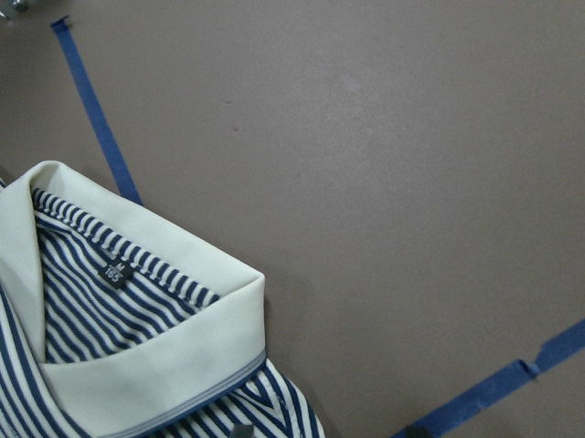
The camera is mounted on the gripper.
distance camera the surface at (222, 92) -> 26.6 centimeters.
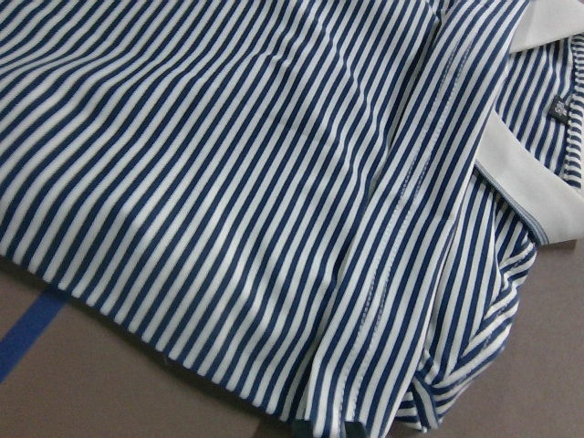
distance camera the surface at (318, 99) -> 21.5 centimeters.
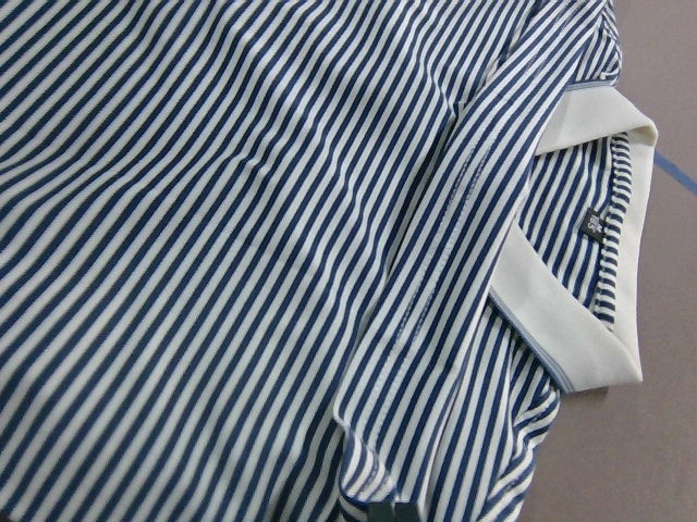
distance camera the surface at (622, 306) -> 24.7 centimeters.
